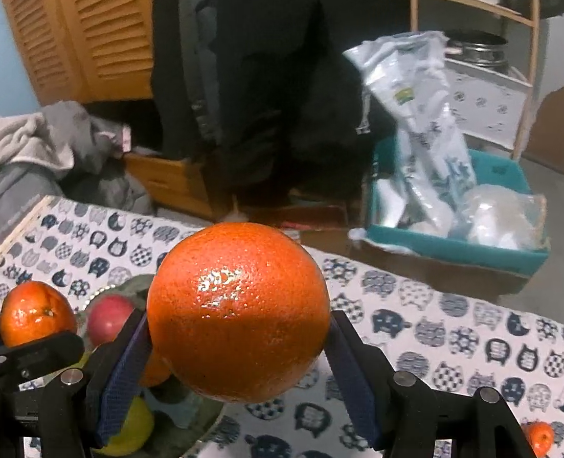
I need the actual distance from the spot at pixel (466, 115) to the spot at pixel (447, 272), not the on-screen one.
approximately 357 millimetres
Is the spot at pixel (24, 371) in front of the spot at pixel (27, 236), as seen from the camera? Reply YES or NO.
YES
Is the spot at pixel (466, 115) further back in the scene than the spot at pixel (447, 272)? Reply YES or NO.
YES
